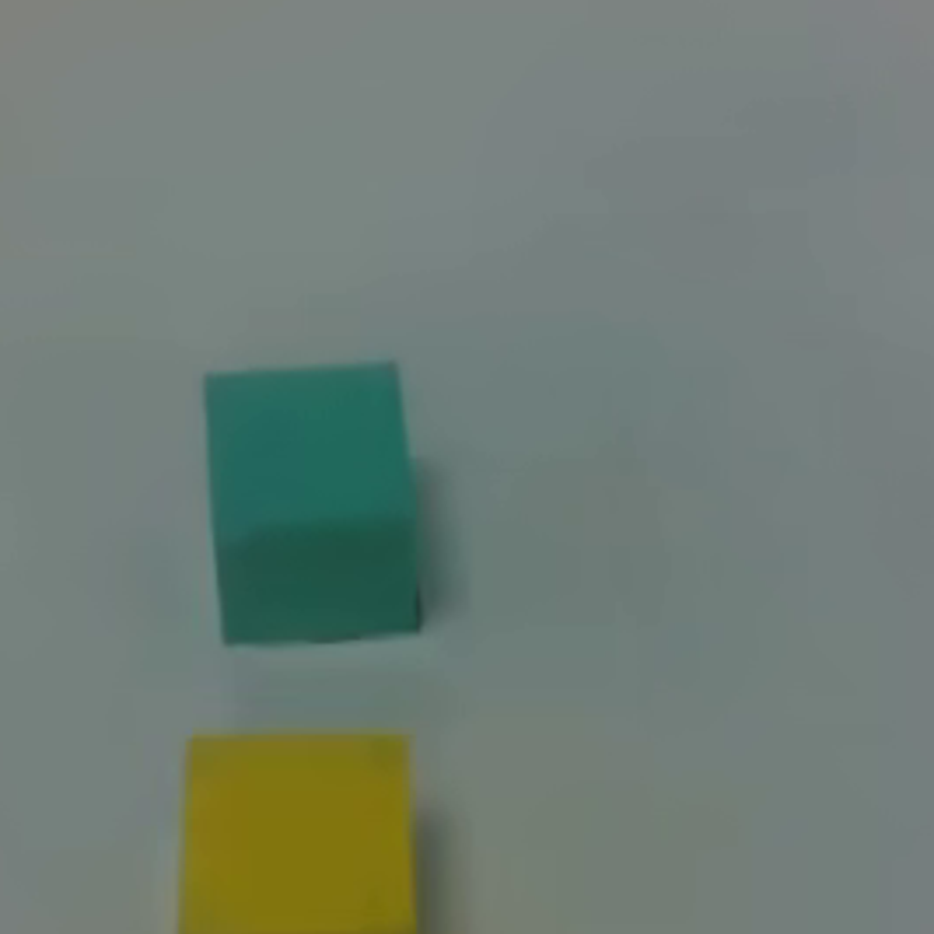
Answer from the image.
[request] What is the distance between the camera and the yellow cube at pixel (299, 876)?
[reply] 14.3 inches.
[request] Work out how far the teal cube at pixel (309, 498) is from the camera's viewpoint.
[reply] 16.3 inches.
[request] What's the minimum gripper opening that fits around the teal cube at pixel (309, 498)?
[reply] 1.6 inches.
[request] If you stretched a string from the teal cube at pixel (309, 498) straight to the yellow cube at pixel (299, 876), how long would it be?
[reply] 3.3 inches.
